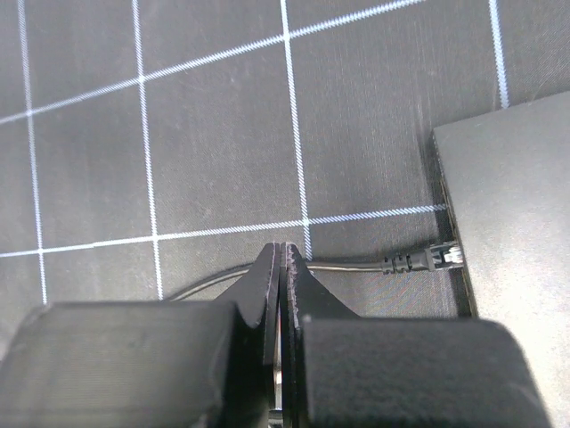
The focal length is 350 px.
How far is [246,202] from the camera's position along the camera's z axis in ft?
0.685

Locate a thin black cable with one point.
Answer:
[356, 264]

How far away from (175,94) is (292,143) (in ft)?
0.286

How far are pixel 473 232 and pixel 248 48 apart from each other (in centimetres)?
16.0

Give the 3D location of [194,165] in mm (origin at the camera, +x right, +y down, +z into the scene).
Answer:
(-58, -30, 220)

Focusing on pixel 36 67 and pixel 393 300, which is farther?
pixel 36 67

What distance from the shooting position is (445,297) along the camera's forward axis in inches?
6.84

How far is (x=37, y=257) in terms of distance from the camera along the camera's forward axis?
10.46 inches

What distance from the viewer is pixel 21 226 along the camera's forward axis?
0.271 meters

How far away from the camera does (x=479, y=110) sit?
6.63 inches

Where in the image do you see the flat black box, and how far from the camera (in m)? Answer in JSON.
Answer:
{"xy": [512, 214], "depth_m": 0.143}

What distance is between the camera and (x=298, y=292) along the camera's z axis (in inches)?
3.69

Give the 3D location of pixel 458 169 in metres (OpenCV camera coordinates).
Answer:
(0.074, -0.019, 0.149)

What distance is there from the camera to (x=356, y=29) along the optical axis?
0.187 meters

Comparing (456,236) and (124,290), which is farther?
(124,290)

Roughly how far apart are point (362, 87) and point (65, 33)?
22.6cm

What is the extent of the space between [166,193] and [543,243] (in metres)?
0.203

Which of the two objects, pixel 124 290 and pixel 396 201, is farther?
pixel 124 290

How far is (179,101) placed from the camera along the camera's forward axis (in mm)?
224
